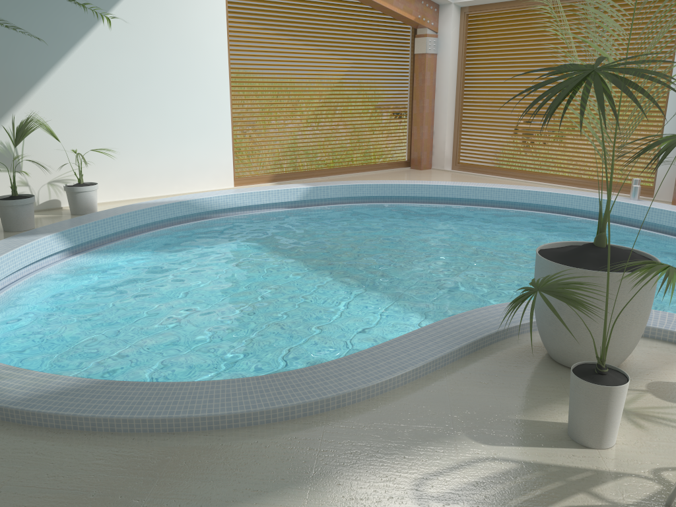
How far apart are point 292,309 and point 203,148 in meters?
4.72

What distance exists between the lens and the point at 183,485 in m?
2.40

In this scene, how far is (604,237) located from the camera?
3.30 metres

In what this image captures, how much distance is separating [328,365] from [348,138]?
13.9m

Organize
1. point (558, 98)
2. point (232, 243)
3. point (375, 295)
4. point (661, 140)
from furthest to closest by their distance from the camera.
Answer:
point (232, 243)
point (375, 295)
point (661, 140)
point (558, 98)

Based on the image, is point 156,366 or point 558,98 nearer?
point 558,98

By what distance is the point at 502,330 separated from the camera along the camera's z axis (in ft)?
12.3

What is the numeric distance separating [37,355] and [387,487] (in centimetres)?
292

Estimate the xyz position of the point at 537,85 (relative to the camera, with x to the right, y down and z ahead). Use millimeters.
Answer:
(746, -627, 2186)

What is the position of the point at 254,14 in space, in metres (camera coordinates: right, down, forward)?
(-1.35, -3.87, 9.50)

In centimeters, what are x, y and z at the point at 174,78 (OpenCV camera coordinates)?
(-234, -252, 840)

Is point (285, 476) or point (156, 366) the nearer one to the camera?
point (285, 476)

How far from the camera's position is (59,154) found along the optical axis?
25.1 feet

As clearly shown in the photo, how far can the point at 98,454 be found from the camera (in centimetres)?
260

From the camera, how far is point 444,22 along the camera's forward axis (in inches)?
429

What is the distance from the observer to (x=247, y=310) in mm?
4980

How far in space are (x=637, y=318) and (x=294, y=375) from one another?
6.16ft

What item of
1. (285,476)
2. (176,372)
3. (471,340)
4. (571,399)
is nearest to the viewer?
(285,476)

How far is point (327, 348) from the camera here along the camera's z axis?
4.27 m

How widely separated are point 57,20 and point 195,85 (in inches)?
77.4

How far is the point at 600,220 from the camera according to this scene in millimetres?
3300

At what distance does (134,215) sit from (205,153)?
1993 millimetres

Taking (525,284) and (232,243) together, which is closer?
(525,284)
